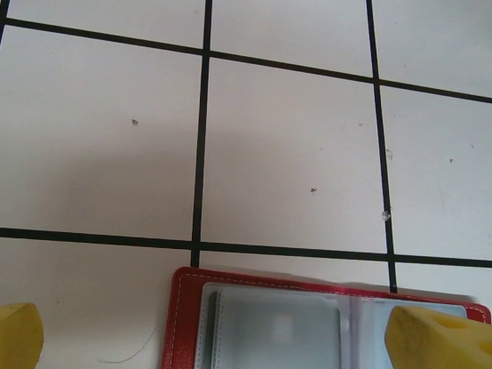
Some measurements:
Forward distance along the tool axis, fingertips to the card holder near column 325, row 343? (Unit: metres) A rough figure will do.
0.04
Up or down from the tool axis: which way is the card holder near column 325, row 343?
down
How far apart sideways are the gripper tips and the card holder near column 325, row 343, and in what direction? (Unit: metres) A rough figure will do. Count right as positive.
+0.05
